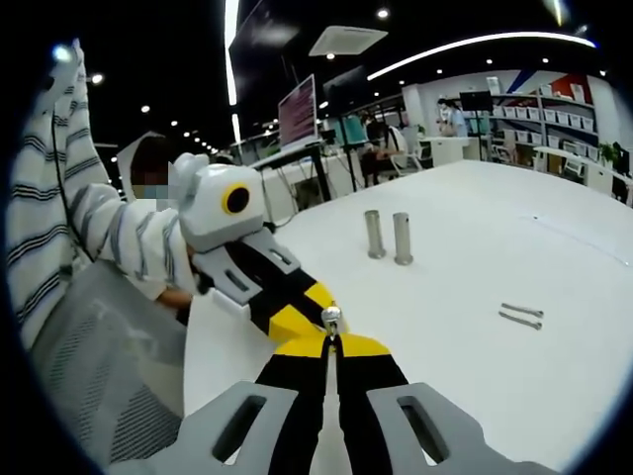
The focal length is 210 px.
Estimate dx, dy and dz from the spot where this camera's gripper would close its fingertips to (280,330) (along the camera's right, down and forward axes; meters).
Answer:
(-0.035, -0.003, 0.006)

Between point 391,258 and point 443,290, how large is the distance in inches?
3.66

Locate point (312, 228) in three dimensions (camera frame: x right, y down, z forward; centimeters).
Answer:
(-3.0, -3.1, 44.5)

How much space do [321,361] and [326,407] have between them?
0.085 m

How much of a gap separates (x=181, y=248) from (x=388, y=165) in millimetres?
2397

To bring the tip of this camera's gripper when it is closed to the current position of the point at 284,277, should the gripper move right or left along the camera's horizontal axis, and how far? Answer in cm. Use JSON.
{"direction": "left", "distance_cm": 3.8}

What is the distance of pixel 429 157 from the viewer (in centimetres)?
301.5

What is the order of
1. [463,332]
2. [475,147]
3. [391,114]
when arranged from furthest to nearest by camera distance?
[391,114] → [475,147] → [463,332]

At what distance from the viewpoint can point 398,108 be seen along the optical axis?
4812 mm

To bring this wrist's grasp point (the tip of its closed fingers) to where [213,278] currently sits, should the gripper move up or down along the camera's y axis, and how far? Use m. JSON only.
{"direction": "up", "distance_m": 0.034}

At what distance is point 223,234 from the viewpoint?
16.0 centimetres

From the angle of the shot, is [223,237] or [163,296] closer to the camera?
[223,237]

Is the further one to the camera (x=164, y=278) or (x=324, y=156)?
(x=324, y=156)

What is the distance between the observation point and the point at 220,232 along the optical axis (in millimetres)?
155

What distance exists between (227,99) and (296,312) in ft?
15.948

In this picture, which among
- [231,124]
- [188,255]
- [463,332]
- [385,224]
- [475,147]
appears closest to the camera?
[463,332]

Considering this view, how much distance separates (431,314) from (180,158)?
10.47 inches

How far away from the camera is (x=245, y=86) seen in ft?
10.147

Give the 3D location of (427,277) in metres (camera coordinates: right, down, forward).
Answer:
(0.118, 0.041, 0.223)

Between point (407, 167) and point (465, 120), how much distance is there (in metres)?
2.523

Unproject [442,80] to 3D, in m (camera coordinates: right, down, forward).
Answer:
(3.035, -4.223, 3.616)

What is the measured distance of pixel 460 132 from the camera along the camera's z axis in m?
3.166

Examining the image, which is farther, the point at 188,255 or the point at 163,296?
the point at 163,296

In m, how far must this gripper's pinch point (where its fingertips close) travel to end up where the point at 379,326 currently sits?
0.075

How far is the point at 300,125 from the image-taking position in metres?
0.672

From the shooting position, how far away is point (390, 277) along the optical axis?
0.243 m

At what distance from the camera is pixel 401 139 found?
6.699ft
